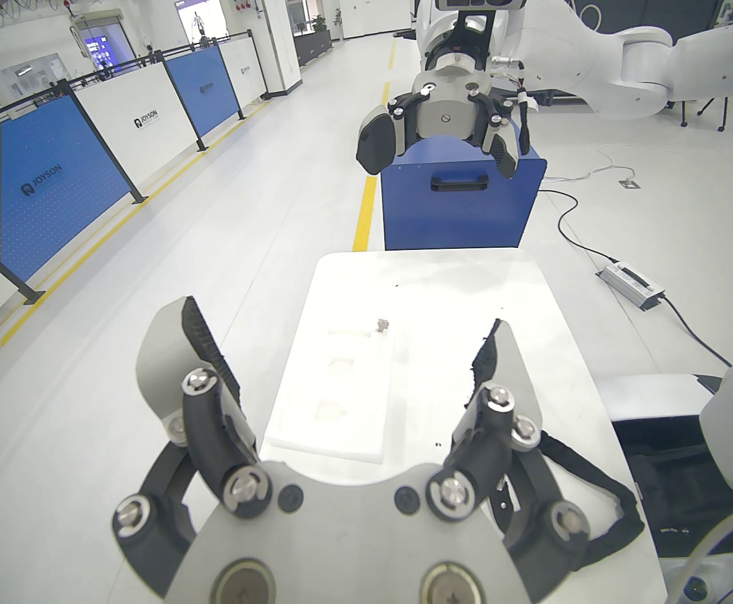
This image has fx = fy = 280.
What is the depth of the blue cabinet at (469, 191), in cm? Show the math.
Real size ≈ 40.4 cm
Endpoints: (382, 194), (537, 190)
Size in the image = √((537 − 382)² + (194 − 190)²) = 155 px
Depth = focal length × real size / size in the image = 280 × 40.4 / 155 = 73.0 cm
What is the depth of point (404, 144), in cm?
27.9
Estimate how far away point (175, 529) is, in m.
0.06
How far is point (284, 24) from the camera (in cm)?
479.5
